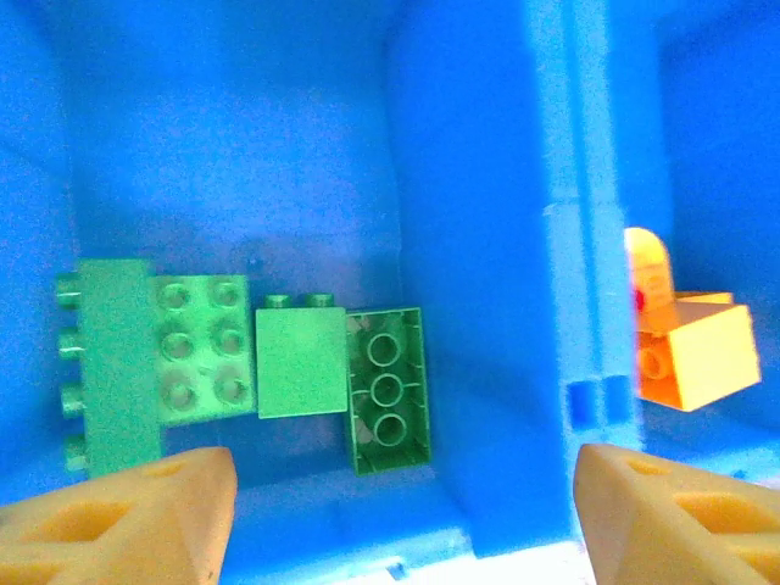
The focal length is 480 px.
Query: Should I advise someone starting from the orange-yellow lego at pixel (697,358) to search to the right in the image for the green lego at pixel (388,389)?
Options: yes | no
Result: no
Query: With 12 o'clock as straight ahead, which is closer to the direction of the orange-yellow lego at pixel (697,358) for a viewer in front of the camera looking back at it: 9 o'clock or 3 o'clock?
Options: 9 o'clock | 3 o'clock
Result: 9 o'clock
